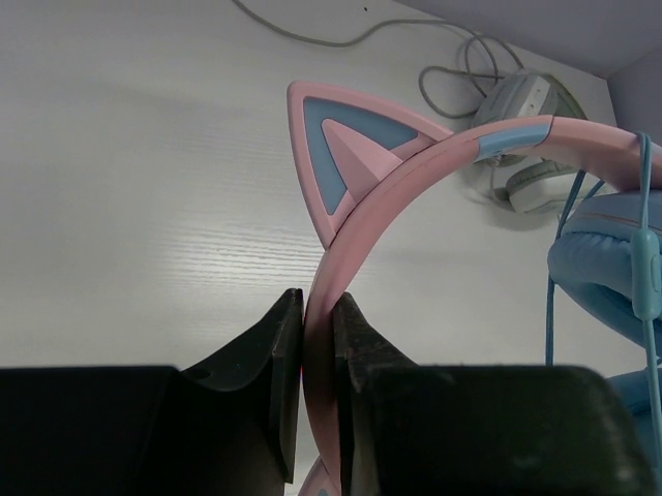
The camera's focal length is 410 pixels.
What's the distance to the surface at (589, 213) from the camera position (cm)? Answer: Approximately 14.3 cm.
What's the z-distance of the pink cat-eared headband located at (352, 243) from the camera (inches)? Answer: Somewhere near 5.0 in.
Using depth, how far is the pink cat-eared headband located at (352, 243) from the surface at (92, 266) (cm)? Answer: 24.8 cm or so.
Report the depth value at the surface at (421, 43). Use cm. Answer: Somewhere near 50.0 cm.
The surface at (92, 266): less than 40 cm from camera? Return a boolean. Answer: true
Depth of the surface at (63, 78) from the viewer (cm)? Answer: I'd estimate 31.3 cm.
